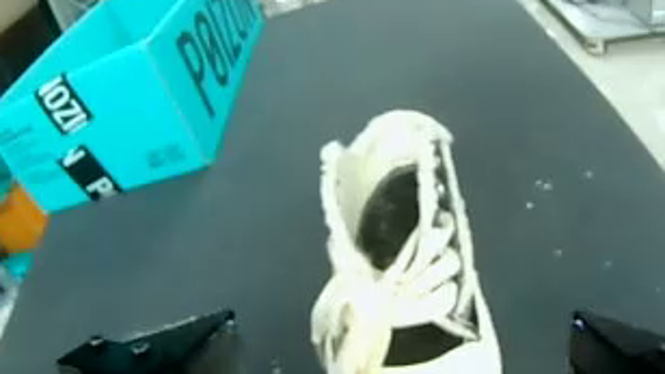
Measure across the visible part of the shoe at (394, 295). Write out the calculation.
Real size: about 9.0 cm
Edge pixels: (312, 315), (478, 276)
Size in pixels = sqrt((478 - 312)^2 + (315 - 276)^2) = 171 px
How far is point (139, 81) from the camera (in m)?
0.38
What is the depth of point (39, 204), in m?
0.46
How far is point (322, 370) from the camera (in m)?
0.27
